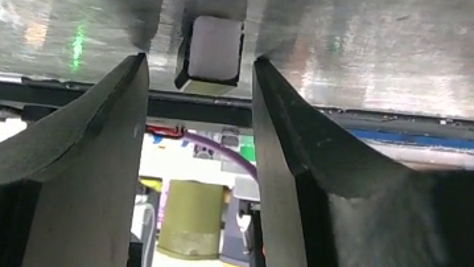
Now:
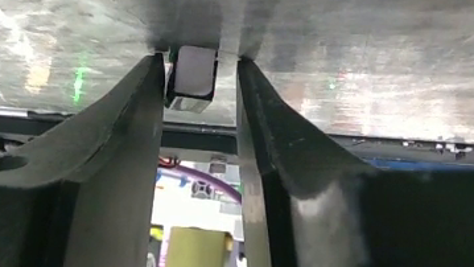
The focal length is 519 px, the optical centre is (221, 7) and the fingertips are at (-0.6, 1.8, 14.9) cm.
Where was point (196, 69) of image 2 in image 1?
[217, 47]
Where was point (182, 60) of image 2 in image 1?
[199, 34]
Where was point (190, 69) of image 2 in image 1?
[209, 46]
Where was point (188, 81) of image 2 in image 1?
[205, 61]
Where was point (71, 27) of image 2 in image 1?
out of view
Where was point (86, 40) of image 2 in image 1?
[86, 7]
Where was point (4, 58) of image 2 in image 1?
out of view
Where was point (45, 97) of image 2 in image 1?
[40, 65]
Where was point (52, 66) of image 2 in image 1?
[45, 35]
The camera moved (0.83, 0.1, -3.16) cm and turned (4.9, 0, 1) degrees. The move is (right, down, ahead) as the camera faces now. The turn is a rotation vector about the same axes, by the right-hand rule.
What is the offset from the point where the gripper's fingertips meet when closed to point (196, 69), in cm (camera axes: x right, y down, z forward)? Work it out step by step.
In image 1: (217, 47)
Lens distortion: small
Without the rotation = (217, 47) rotated by (-4.9, 0, -1) degrees = (218, 92)
Parallax in y = 92 - 69 = 23 px
Pixels from centre = 92 - 7 = 85 px
Depth = (focal length · move down - pixels from centre · move ahead) / parallax = (519 · 0.1 - 85 · (-3.16)) / 23 = (51.9 - (-268.6)) / 23 = 320.5 / 23 = 13.9 cm
Right of the camera = (x - centre x) · depth / focal length = (196 - 221) · 13.9 / 519 = -0.7 cm
Down from the camera = (y - centre y) · depth / focal length = (69 - 7) · 13.9 / 519 = 1.7 cm
From the fingertips = (right, down, depth) - fingertips = (-0.7, 1.7, 13.9) - (-0.6, 1.8, 14.9) = (-0.1, -0.1, -1.0) cm
Between the fingers? yes
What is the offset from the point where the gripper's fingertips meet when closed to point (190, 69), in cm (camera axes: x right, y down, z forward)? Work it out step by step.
In image 1: (209, 46)
Lens distortion: small
Without the rotation = (209, 46) rotated by (-4.9, 0, -1) degrees = (210, 91)
Parallax in y = 91 - 69 = 22 px
Pixels from centre = 91 - 7 = 84 px
Depth = (focal length · move down - pixels from centre · move ahead) / parallax = (519 · 0.1 - 84 · (-3.16)) / 22 = (51.9 - (-265.44)) / 22 = 317.34 / 22 = 14.4 cm
Right of the camera = (x - centre x) · depth / focal length = (190 - 221) · 14.4 / 519 = -0.9 cm
Down from the camera = (y - centre y) · depth / focal length = (69 - 7) · 14.4 / 519 = 1.7 cm
From the fingertips = (right, down, depth) - fingertips = (-0.9, 1.7, 14.4) - (-0.6, 1.8, 14.9) = (-0.3, -0.1, -0.5) cm
Between the fingers? yes
